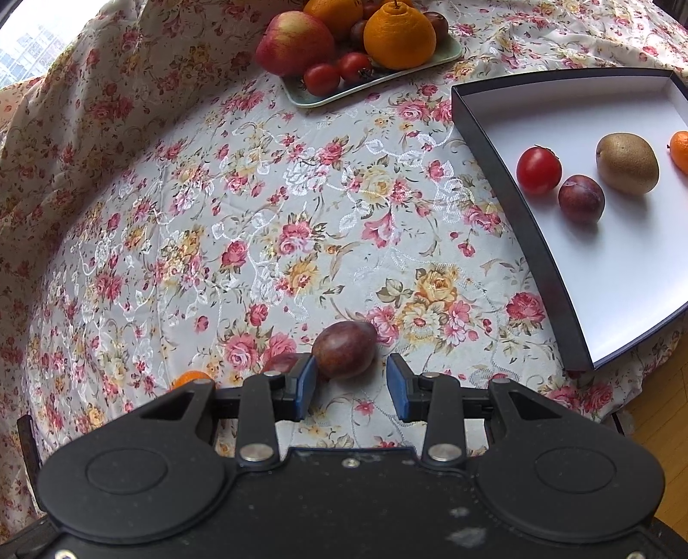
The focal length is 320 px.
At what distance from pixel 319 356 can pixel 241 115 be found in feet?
0.846

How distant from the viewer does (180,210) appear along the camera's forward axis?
271 mm

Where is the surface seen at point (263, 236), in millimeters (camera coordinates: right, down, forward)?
(-70, -36, 241)

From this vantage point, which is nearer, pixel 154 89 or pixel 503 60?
pixel 503 60

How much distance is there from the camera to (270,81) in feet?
0.975

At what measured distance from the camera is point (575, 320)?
0.144m

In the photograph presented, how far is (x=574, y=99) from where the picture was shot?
0.690ft

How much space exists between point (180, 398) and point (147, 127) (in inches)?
15.60

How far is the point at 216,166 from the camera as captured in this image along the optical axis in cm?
27.4

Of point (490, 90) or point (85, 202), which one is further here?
point (85, 202)

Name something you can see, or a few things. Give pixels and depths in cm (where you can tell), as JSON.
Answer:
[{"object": "box", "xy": [495, 142]}, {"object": "plum", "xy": [345, 349], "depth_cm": 18.2}]

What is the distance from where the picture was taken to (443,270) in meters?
0.207

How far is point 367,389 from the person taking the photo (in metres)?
0.199

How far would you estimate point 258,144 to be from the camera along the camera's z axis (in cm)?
27.0

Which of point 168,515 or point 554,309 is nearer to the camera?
point 168,515

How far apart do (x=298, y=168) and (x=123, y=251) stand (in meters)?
0.209

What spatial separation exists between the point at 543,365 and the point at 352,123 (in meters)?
0.241

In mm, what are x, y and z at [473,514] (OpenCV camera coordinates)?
(20, 38, 40)
